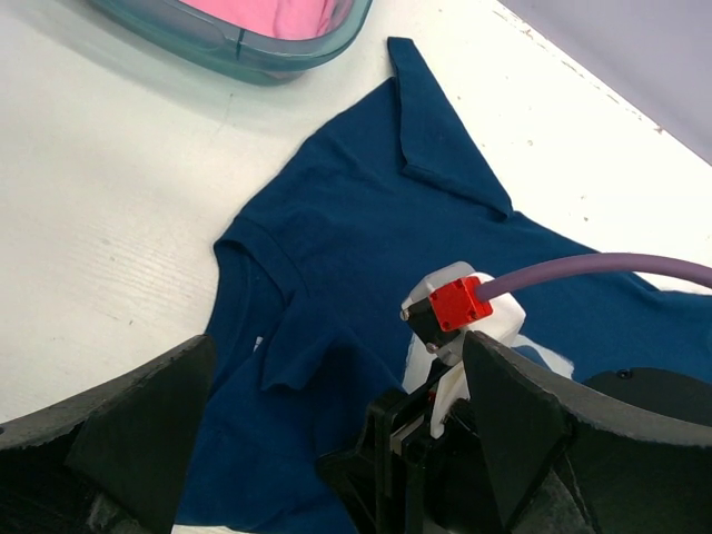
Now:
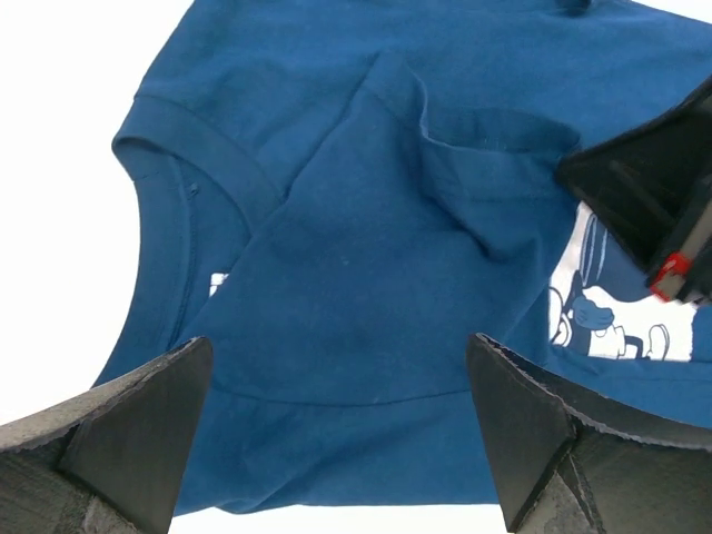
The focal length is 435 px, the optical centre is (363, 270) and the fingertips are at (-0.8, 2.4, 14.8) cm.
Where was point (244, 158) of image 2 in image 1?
[292, 267]
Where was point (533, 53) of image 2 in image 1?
[472, 238]
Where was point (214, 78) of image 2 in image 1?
[287, 216]
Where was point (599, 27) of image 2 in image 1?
[511, 231]
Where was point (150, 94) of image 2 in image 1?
[246, 217]
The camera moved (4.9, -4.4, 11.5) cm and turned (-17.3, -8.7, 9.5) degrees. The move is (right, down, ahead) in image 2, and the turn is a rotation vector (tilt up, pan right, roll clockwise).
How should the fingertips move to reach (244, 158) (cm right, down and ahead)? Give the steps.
In image 1: (292, 267)
Lens distortion: small
Without the rotation = (292, 267) rotated by (17.3, 8.7, -9.5) degrees = (346, 139)
Parallax in x = 346 - 244 = 102 px
Pixels from centre = 346 - 363 = -17 px
Depth = (focal length * move right - pixels from centre * move ahead) / parallax = (435 * 4.9 - (-17) * 11.5) / 102 = (2131.5 - (-195.5)) / 102 = 2327 / 102 = 22.8 cm
Right of the camera = (x - centre x) * depth / focal length = (244 - 363) * 22.8 / 435 = -6.2 cm
Down from the camera = (y - centre y) * depth / focal length = (158 - 270) * 22.8 / 435 = -5.9 cm
Offset = (right, down, depth) - fingertips = (-6.2, -5.9, 22.8) - (-0.8, 2.4, 14.8) = (-5.4, -8.3, 8.0) cm
Between the fingers? no
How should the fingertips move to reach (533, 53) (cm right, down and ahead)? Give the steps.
In image 1: (472, 238)
Lens distortion: small, but the point shifts too little to triangulate reliably
Estimated depth ≈ 25.8 cm
Right of the camera ≈ 10.2 cm
Down from the camera ≈ -13.0 cm
Offset = (right, down, depth) - fingertips = (10.2, -13.0, 25.8) - (-0.8, 2.4, 14.8) = (11.0, -15.4, 11.0) cm
Between the fingers? no
